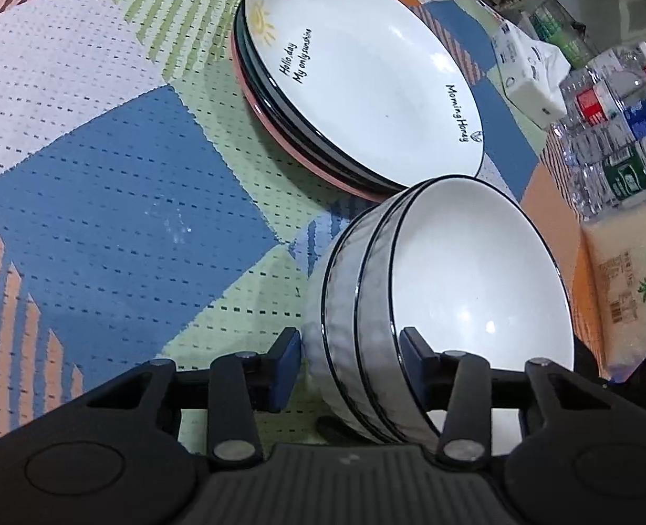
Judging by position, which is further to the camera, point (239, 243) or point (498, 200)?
point (239, 243)

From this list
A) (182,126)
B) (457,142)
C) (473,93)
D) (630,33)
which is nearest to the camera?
(182,126)

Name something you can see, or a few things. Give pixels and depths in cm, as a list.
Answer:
- tissue box (531, 69): 39.7 cm
- patchwork tablecloth (106, 195): 16.6 cm

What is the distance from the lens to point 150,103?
0.190 m

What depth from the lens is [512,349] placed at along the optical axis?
0.175m

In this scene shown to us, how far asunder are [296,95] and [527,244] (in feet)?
0.485

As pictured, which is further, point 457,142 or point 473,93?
point 473,93

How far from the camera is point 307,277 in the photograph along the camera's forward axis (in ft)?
0.697

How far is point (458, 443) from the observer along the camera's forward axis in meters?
0.062

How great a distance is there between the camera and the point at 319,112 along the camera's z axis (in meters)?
0.220

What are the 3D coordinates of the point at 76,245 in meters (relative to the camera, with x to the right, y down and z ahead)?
(-0.112, -0.006, 0.152)

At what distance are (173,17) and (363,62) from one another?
0.140 meters

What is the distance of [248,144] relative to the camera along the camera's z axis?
0.216 meters

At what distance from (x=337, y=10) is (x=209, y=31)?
0.319 ft

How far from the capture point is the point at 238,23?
0.175 m

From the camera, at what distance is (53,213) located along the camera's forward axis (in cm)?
14.9

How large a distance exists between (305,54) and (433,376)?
205 millimetres

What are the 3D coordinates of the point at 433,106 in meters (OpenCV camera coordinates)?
(0.085, -0.121, 0.279)
